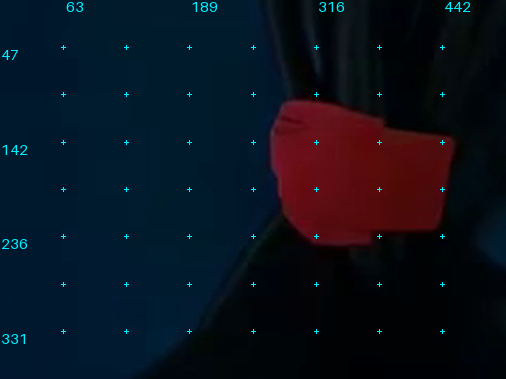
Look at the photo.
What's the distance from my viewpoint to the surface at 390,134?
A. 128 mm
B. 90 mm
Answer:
B
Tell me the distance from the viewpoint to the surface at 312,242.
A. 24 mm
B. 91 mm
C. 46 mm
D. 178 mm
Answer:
B
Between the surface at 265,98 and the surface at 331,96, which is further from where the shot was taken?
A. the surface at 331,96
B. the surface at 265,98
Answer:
B
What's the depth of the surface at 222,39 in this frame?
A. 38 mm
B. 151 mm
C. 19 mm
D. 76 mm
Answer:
B
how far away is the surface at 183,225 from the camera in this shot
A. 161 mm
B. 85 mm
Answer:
A
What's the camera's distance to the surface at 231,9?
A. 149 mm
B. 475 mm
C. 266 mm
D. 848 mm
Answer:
A
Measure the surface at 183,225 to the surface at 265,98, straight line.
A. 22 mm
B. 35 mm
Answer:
B
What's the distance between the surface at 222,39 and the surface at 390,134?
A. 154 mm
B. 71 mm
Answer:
B
